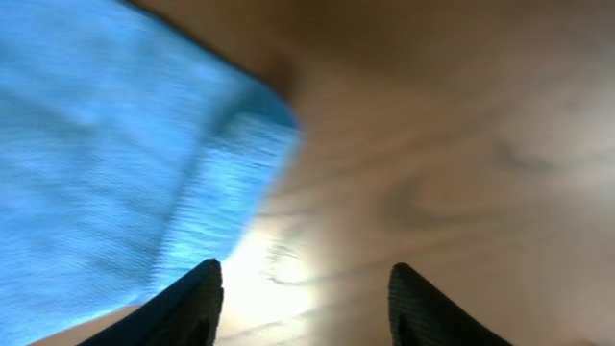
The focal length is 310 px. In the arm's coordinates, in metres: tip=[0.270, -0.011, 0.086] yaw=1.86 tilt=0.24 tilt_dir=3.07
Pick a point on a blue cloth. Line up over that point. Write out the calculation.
Blue cloth: at (148, 135)
Spot straight below the gripper: (291, 194)
Offset right in the picture ≈ -0.083 m
Offset up in the picture ≈ 0.036 m
Picture right, in the arm's axes = (cos(yaw), sin(yaw)) = (cos(1.86), sin(1.86)) = (-0.285, 0.958)
Picture up, in the arm's axes = (-sin(yaw), cos(yaw)) = (-0.958, -0.285)
Move = offset right · picture right + offset up · picture up = -0.083 · (-0.285, 0.958) + 0.036 · (-0.958, -0.285) = (-0.011, -0.090) m
New position = tip + move = (0.270, -0.011) + (-0.011, -0.090) = (0.259, -0.101) m
Distance to move = √((-0.011)² + (-0.090)²) = 0.091 m
Lined up before moving (within 0.02 m)? 0.091 ≥ 0.02, so no
